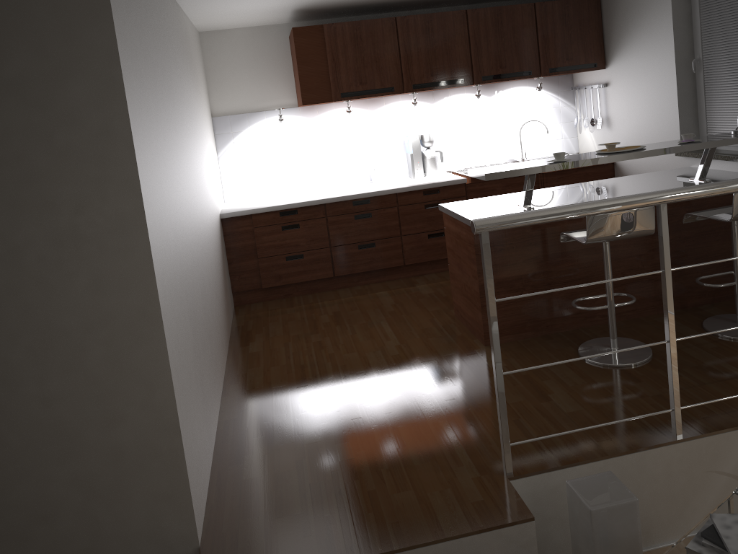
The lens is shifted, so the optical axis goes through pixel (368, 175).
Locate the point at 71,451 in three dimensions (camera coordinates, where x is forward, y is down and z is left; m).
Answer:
(2.22, 0.97, 1.05)

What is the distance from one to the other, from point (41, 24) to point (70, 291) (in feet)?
2.95

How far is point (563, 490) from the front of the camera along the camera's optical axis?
256 centimetres

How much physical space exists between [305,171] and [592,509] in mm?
4078

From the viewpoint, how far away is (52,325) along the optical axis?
217 centimetres

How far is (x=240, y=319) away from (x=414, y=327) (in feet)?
4.74

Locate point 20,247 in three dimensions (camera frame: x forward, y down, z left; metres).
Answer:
(2.13, 0.24, 1.18)

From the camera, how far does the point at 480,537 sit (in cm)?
224

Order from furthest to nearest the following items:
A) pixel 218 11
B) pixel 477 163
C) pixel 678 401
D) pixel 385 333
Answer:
pixel 477 163 → pixel 218 11 → pixel 385 333 → pixel 678 401

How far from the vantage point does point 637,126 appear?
5267 millimetres

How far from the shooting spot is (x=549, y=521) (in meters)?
2.56

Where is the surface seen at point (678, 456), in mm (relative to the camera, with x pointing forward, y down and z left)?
(2638, 1174, -1294)

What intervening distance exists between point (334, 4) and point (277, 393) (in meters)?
3.00

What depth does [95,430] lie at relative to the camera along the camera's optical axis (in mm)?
2226

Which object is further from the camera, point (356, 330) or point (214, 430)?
point (356, 330)

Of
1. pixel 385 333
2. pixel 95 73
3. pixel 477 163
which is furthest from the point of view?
pixel 477 163

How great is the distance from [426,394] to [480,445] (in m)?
0.56

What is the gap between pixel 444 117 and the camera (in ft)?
19.8

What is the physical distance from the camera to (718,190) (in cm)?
256

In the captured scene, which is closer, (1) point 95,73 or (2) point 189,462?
(1) point 95,73

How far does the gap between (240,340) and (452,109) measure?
296 cm

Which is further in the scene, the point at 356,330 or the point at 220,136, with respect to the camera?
the point at 220,136

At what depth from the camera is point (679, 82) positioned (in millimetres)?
4702
